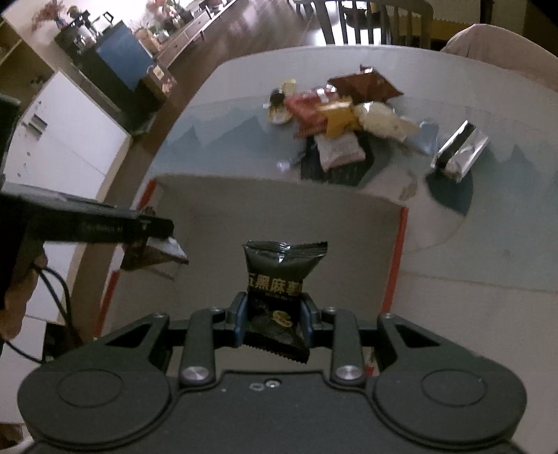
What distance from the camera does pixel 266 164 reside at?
0.370 m

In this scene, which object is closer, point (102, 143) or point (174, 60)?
point (102, 143)

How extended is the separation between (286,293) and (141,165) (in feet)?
6.237

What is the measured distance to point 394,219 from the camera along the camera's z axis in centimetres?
20.6

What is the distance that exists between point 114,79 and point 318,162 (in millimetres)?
2093

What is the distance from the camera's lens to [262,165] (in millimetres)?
372

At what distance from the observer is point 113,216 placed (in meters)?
0.141

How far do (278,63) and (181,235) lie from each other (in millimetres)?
415

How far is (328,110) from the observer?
12.21 inches

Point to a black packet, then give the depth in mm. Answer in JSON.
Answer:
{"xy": [279, 279], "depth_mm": 135}

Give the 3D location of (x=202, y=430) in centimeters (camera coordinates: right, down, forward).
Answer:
(-1.4, 3.7, 3.8)

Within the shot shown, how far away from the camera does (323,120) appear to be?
33.3 centimetres

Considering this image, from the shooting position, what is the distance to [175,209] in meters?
0.323

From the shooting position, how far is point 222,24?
7.892 ft

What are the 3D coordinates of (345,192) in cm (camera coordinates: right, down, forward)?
(5.6, -3.6, 19.8)

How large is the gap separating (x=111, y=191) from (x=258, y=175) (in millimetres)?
1828

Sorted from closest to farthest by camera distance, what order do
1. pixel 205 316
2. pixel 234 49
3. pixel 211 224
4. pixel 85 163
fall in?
1. pixel 205 316
2. pixel 211 224
3. pixel 85 163
4. pixel 234 49

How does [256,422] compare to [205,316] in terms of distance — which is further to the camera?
[205,316]
